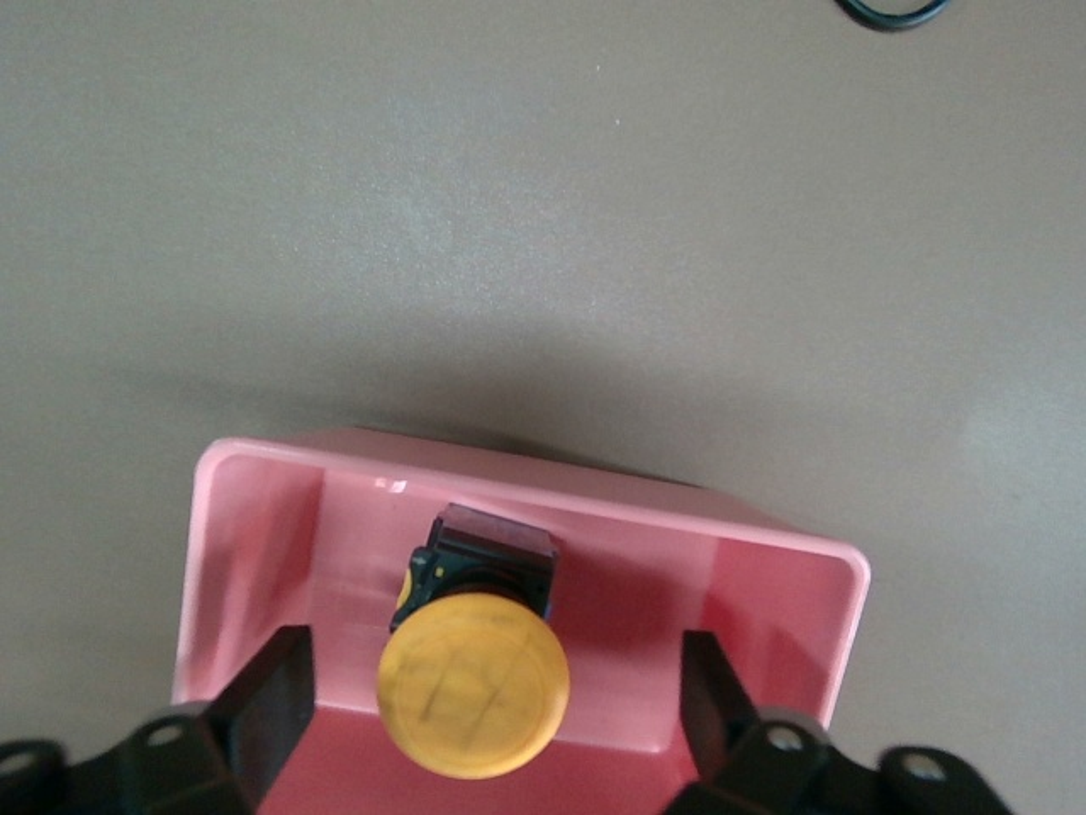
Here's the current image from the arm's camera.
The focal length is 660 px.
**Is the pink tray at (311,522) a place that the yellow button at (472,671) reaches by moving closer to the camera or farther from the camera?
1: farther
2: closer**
1

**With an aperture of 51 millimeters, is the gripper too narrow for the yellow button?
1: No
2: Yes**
1

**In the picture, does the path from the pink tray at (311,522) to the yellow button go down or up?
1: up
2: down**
2

